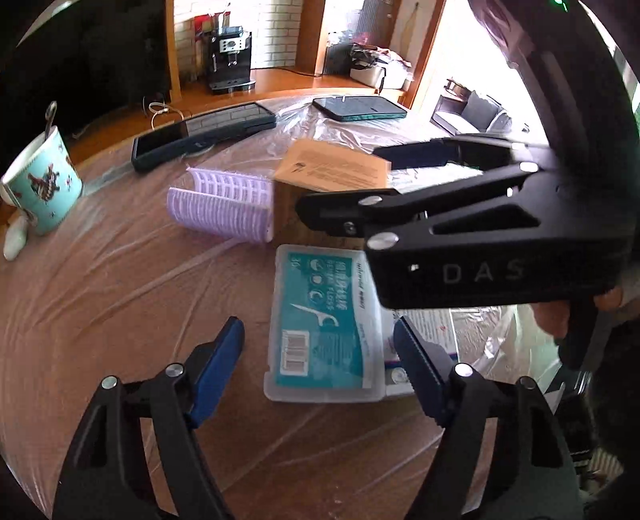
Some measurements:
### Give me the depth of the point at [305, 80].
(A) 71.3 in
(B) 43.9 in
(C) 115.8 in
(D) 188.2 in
(B)

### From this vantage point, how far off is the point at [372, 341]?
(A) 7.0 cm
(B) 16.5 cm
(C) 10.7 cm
(C)

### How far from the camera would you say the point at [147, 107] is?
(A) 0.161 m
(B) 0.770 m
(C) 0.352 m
(B)

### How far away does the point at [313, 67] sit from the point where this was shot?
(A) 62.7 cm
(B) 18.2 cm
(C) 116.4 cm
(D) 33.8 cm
(C)

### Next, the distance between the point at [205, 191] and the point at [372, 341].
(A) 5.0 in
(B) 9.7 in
(A)

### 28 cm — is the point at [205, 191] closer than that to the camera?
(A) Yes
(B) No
(A)

